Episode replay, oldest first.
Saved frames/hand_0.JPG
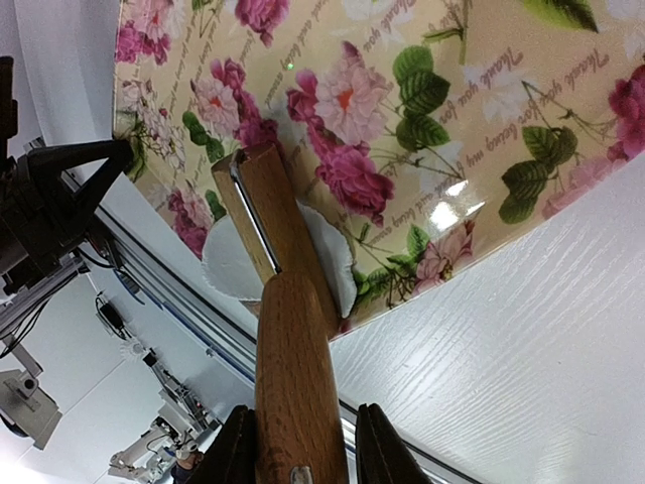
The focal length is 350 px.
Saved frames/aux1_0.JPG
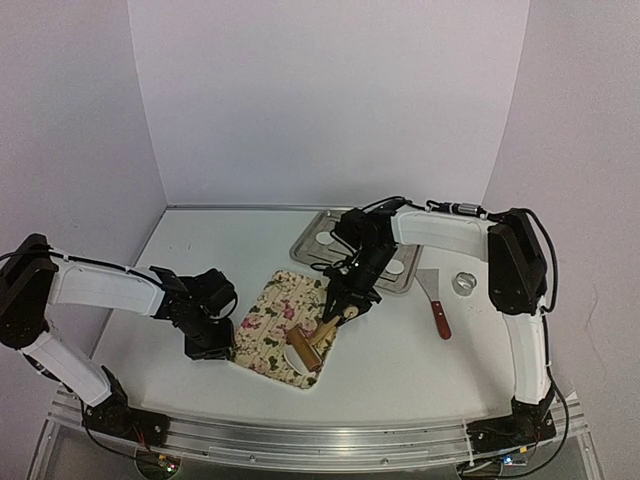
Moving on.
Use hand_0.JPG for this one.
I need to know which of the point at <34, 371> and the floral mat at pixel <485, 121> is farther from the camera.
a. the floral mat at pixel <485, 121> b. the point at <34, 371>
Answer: b. the point at <34, 371>
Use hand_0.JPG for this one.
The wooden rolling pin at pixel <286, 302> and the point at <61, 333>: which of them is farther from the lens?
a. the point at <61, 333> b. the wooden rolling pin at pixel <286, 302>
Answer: a. the point at <61, 333>
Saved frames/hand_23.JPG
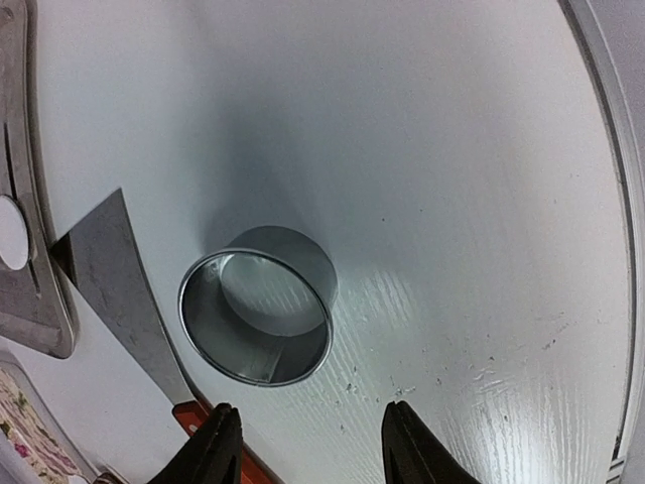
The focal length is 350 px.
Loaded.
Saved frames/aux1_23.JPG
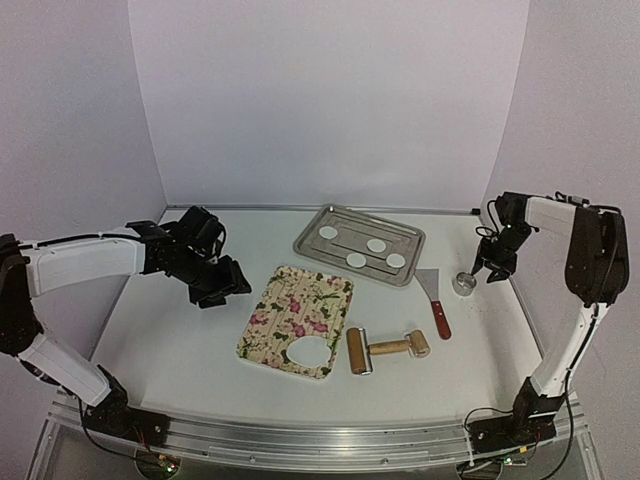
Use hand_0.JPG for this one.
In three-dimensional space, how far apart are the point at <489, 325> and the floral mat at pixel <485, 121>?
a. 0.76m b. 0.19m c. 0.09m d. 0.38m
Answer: c. 0.09m
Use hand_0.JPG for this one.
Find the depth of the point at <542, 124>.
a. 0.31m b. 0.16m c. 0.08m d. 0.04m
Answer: c. 0.08m
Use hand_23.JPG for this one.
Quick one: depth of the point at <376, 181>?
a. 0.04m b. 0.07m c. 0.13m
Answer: c. 0.13m
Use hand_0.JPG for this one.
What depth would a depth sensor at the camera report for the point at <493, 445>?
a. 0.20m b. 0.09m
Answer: a. 0.20m
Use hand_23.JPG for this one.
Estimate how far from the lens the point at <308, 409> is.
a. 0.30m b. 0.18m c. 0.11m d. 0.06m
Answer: b. 0.18m
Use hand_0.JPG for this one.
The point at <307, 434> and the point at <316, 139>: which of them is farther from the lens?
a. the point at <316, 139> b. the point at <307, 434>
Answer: a. the point at <316, 139>
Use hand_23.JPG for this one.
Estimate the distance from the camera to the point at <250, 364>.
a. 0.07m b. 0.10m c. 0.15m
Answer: c. 0.15m
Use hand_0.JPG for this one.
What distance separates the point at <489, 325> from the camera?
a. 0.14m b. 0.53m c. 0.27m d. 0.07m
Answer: a. 0.14m
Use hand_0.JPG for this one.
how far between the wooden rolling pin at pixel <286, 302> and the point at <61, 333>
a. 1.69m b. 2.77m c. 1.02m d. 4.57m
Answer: a. 1.69m
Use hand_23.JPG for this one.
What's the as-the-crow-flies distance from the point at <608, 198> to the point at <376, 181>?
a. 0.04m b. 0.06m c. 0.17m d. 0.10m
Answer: d. 0.10m
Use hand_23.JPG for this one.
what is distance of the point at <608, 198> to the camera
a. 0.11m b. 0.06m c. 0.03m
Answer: a. 0.11m
